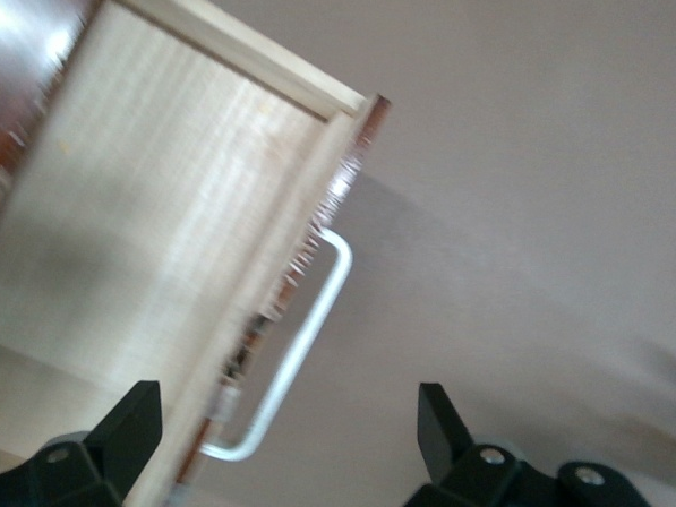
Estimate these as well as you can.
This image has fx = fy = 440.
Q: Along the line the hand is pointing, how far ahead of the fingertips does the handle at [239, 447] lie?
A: 13.8 cm from the fingertips.
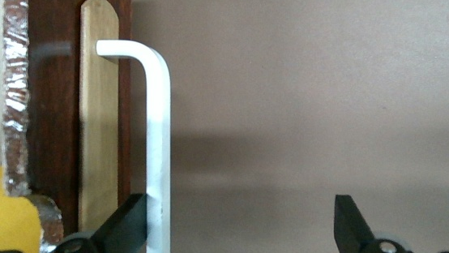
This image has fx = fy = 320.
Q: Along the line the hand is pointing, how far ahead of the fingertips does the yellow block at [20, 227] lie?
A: 1.5 cm from the fingertips.
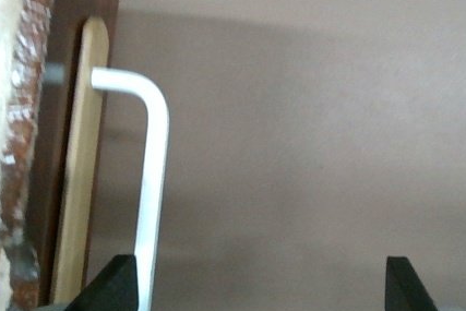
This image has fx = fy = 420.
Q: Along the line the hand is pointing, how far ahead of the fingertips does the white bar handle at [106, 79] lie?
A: 0.5 cm from the fingertips.
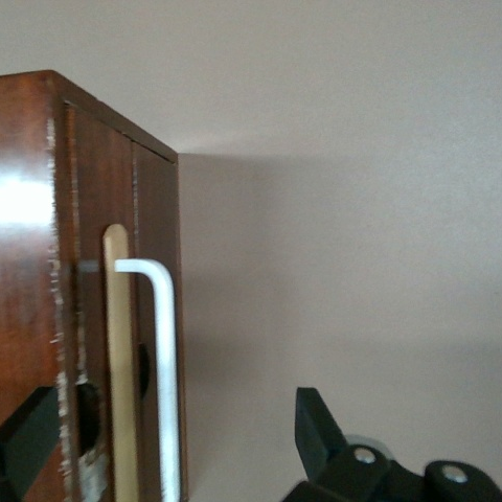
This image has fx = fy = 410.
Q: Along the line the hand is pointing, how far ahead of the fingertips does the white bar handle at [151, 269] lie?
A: 7.0 cm from the fingertips.
